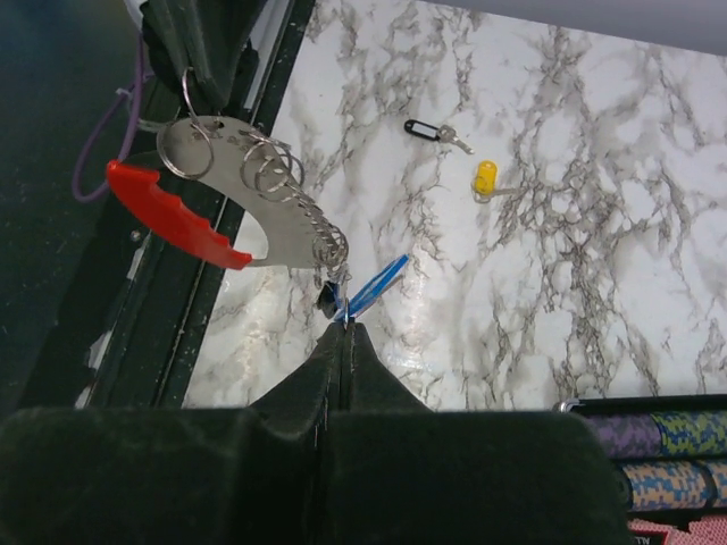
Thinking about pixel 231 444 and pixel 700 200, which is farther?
pixel 700 200

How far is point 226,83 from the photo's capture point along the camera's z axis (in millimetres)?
162

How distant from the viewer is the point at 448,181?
1.747ft

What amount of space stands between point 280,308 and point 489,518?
1.487 ft

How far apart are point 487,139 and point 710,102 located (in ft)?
1.048

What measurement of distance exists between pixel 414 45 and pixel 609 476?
66.1 cm

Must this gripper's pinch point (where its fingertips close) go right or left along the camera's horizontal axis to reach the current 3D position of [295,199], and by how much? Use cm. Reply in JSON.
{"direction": "left", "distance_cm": 2.4}

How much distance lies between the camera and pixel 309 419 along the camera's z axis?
0.239ft

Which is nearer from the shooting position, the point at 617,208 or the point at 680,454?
the point at 680,454

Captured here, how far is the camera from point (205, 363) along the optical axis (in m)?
0.448

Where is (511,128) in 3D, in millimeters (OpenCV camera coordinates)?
(184, -185, 563)

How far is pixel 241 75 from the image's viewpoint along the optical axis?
1.874 ft

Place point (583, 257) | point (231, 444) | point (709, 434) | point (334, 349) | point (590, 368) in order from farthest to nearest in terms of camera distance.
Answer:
point (583, 257), point (590, 368), point (709, 434), point (334, 349), point (231, 444)

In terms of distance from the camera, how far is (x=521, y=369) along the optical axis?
0.460 m

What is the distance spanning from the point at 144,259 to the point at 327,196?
0.212 metres

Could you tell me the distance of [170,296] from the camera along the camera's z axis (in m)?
0.471

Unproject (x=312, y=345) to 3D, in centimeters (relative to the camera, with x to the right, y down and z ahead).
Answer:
(-5.5, 7.3, 45.9)

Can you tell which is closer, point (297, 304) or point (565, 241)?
point (297, 304)

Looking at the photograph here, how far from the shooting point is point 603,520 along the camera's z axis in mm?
29

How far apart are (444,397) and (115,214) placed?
0.412 meters

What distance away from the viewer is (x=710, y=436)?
1.309 feet

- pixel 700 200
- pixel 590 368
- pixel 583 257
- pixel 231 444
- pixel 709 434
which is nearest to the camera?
pixel 231 444

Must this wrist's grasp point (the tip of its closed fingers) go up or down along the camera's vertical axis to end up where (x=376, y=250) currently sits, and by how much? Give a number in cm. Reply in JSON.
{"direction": "up", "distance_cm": 4.7}

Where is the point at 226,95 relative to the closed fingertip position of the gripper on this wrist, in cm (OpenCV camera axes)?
(-4.5, -8.4, 1.1)

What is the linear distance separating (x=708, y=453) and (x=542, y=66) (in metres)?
0.495

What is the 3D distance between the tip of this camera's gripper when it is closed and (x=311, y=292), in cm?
33.4

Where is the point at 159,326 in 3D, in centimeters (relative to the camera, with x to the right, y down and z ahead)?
(-21.4, 5.3, 46.0)
